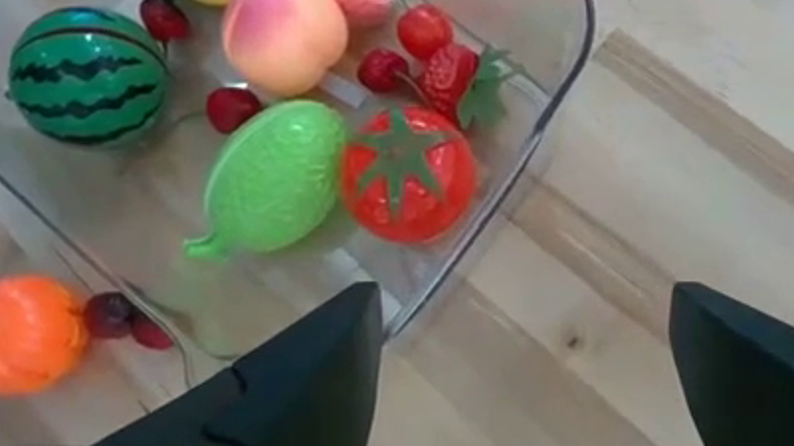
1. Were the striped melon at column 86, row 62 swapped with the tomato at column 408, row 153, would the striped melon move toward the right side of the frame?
yes
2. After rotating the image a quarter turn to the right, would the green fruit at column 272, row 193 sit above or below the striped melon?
below
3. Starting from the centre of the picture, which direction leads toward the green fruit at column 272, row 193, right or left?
left
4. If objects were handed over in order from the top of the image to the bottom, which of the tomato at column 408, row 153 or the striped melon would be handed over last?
the tomato
